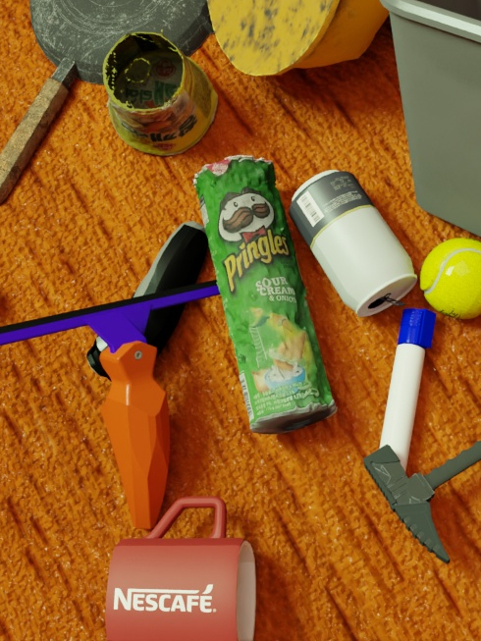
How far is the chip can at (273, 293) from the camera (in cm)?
73.6
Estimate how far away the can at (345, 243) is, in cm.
74.3
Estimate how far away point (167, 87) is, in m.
0.73
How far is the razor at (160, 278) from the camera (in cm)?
77.1
